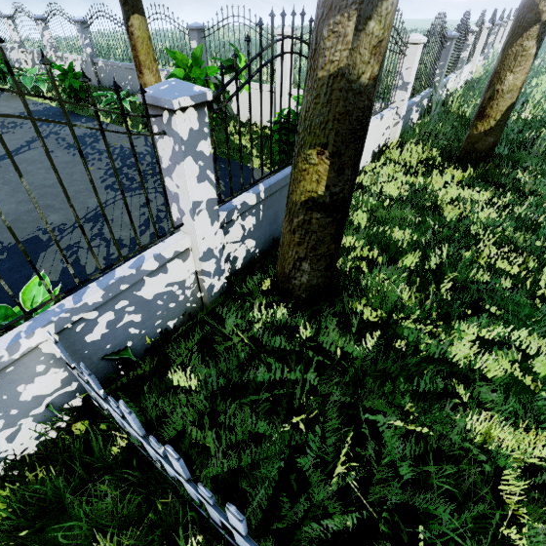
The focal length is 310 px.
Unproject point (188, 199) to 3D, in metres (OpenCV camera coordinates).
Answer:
(-0.81, -0.71, 2.95)

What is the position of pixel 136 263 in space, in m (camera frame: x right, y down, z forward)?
(-1.28, -0.09, 2.91)

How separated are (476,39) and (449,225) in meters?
12.3

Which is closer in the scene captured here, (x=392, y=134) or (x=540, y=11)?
(x=540, y=11)

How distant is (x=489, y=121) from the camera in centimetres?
599

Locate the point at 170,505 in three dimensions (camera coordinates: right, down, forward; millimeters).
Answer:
(-764, 1721, 2343)

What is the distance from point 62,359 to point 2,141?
173 centimetres

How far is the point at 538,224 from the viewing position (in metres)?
4.96

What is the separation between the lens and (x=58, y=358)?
2599mm

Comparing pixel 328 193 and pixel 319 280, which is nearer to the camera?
pixel 328 193

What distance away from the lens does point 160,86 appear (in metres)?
2.46

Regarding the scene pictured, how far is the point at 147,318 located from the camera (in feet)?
10.8

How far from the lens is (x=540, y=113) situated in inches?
374

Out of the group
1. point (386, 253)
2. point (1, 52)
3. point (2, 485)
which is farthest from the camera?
point (386, 253)

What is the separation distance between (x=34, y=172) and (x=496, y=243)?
9544mm

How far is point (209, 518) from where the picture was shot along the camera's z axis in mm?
2270

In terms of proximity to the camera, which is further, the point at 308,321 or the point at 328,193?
the point at 308,321

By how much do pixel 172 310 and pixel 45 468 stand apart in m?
1.69

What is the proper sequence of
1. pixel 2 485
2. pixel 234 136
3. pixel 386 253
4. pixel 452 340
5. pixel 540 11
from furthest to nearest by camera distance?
pixel 234 136 → pixel 540 11 → pixel 386 253 → pixel 452 340 → pixel 2 485

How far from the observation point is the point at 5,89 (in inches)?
66.6

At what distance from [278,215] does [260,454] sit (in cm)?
321

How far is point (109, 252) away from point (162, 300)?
7.56 ft

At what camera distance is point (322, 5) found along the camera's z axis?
227 centimetres
